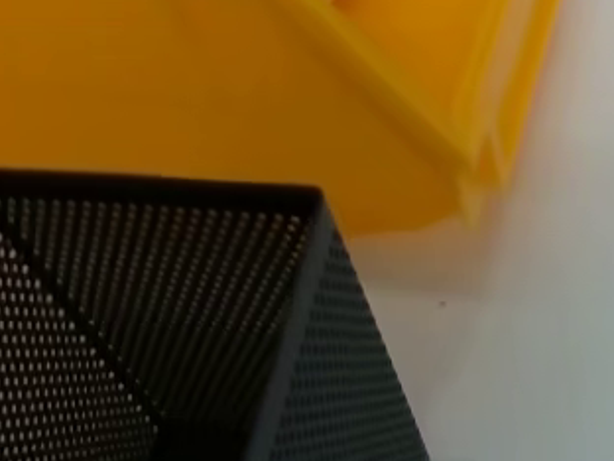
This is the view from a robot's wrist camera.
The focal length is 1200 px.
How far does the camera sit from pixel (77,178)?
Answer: 22.0 centimeters
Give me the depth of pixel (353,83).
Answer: 25.4 centimeters
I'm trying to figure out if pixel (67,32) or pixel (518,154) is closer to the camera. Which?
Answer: pixel (67,32)
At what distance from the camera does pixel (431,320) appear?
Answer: 31.1 centimeters
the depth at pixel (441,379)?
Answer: 30.0 centimeters
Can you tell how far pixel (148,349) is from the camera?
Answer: 27.1 centimeters
